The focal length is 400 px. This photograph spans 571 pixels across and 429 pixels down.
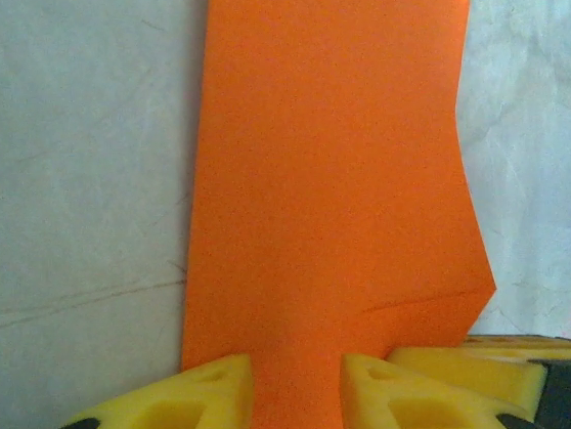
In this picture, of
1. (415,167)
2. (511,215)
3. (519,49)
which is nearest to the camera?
(415,167)

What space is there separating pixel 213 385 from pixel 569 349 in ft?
0.351

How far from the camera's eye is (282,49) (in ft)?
0.285

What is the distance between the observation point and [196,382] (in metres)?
0.075

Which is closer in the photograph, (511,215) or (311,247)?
(311,247)

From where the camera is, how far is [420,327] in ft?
0.472

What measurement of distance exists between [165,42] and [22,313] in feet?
0.167

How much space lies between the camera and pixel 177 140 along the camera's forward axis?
7.5 cm

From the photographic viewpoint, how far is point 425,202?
0.134m

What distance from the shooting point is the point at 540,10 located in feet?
0.566

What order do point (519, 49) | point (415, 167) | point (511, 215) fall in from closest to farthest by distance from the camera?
point (415, 167)
point (519, 49)
point (511, 215)

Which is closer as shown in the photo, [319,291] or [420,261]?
[319,291]

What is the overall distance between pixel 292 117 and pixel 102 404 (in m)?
0.068

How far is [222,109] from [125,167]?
0.022 meters

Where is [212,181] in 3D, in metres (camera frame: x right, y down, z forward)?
(-0.015, -0.007, 0.081)

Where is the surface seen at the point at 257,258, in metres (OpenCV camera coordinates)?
(-0.006, 0.010, 0.091)

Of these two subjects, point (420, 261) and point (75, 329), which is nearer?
point (75, 329)

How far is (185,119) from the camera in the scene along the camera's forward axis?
0.076 meters

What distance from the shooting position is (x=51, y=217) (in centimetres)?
6.4

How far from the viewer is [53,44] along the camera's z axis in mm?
61

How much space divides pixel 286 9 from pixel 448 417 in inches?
3.35

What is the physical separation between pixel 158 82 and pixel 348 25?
0.052m

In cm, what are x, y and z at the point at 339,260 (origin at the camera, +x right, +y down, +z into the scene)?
(1.5, 1.3, 11.0)
